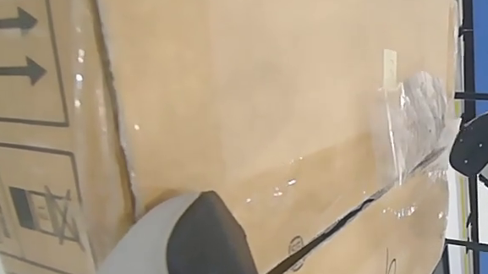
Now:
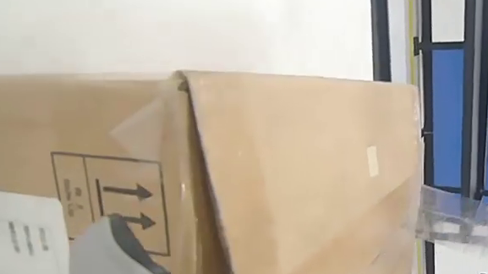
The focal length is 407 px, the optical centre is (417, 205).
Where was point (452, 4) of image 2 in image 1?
out of view
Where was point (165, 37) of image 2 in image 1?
out of view
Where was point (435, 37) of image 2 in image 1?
out of view
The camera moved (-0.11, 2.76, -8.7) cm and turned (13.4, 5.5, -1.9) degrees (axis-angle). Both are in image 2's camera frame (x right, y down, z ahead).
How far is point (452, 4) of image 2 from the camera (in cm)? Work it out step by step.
In image 1: out of view, so can't triangulate
Estimated depth ≈ 282.3 cm
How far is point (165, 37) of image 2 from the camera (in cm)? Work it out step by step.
In image 1: out of view, so can't triangulate
Estimated depth ≈ 29.5 cm
